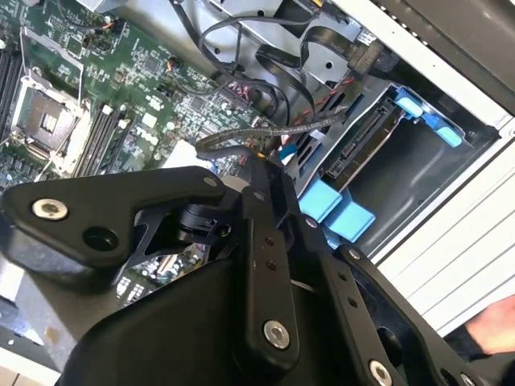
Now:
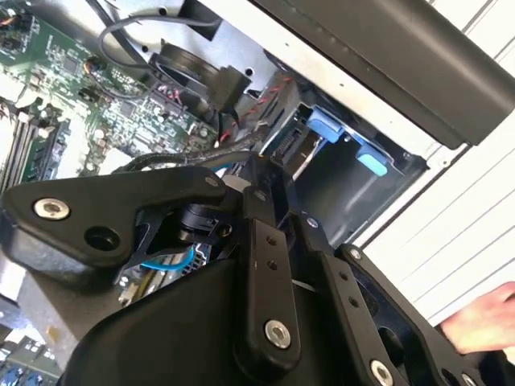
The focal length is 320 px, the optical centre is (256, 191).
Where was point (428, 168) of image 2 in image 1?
[500, 137]
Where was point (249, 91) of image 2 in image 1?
[327, 81]
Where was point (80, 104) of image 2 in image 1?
[155, 100]
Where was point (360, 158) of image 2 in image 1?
[438, 131]
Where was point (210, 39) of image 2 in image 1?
[298, 37]
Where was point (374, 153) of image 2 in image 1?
[450, 127]
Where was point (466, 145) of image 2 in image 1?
out of view
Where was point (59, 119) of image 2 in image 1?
[135, 112]
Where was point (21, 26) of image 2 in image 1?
[116, 30]
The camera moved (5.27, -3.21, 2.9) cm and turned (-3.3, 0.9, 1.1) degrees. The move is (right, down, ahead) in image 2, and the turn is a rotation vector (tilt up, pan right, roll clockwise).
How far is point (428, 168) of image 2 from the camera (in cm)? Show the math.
Same point in image 1: (500, 137)
Lens distortion: small
With the camera's turn undone = (500, 137) rotated by (3.3, -0.9, -1.1) degrees = (494, 114)
Disparity in x = 494 - 428 = 66 px
Pixels from centre = 494 - 256 = 238 px
Depth = (focal length × move right - pixels from centre × move ahead) / disparity = (320 × 5.27 - 238 × 2.9) / 66 = (1686.4 - 690.2) / 66 = 996.2 / 66 = 15.1 cm
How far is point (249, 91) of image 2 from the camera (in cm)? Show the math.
Same point in image 1: (327, 81)
Lens distortion: small
With the camera's turn undone = (327, 81) rotated by (3.3, -0.9, -1.1) degrees = (321, 59)
Disparity in x = 321 - 249 = 72 px
Pixels from centre = 321 - 256 = 65 px
Depth = (focal length × move right - pixels from centre × move ahead) / disparity = (320 × 5.27 - 65 × 2.9) / 72 = (1686.4 - 188.5) / 72 = 1497.9 / 72 = 20.8 cm
